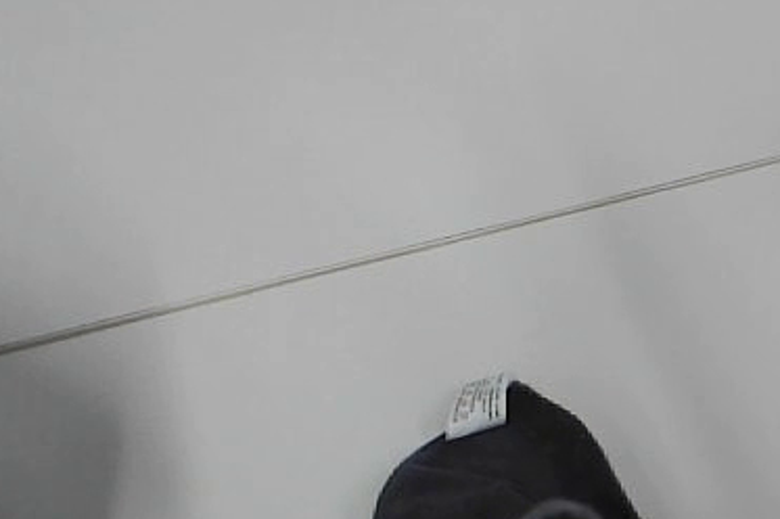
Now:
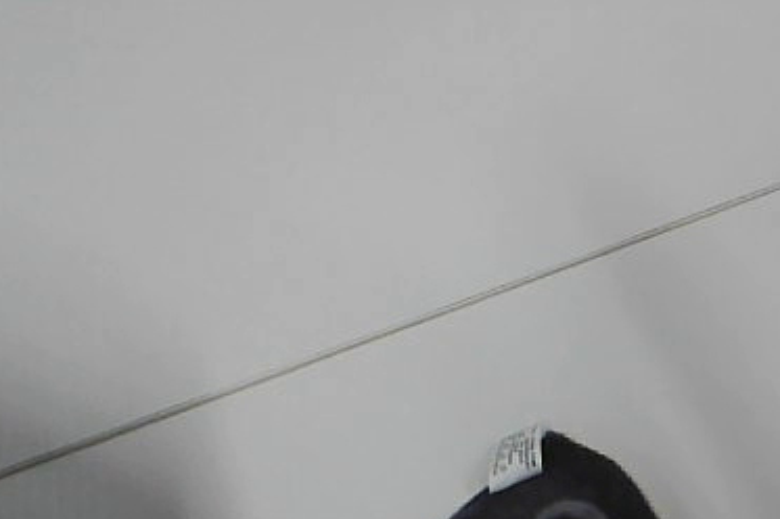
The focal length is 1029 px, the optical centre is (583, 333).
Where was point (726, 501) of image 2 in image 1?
[688, 473]
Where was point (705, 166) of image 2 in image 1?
[702, 130]
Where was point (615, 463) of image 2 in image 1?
[580, 421]
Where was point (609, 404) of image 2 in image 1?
[578, 363]
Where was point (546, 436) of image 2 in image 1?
[512, 386]
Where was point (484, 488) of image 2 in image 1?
[441, 434]
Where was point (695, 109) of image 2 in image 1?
[697, 71]
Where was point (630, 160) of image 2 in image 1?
[625, 115]
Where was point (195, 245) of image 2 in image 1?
[161, 152]
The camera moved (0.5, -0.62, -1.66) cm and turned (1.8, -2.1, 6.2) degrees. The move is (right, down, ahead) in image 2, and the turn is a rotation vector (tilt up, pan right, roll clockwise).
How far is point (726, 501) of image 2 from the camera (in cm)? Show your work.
In image 1: (688, 473)
Lens distortion: small
Without the rotation = (688, 473) rotated by (-1.8, 2.1, -6.2) degrees = (743, 492)
Shift in x = 743 − 726 = 17 px
Pixels from centre = 743 − 583 = 160 px
Depth = (focal length × move right − pixels from centre × move ahead) / shift = (1029 × 0.5 − 160 × (-1.66)) / 17 = (514.5 − (-265.6)) / 17 = 780.1 / 17 = 45.9 cm
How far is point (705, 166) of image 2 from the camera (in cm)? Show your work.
In image 1: (702, 130)
Lens distortion: small
Without the rotation = (702, 130) rotated by (-1.8, 2.1, -6.2) degrees = (719, 149)
Shift in y = 149 − 166 = -17 px
Pixels from centre = 149 − 333 = -184 px
Depth = (focal length × move down − pixels from centre × move ahead) / shift = (1029 × (-0.62) − (-184) × (-1.66)) / (-17) = (-637.98 − 305.44) / (-17) = -943.42 / (-17) = 55.5 cm
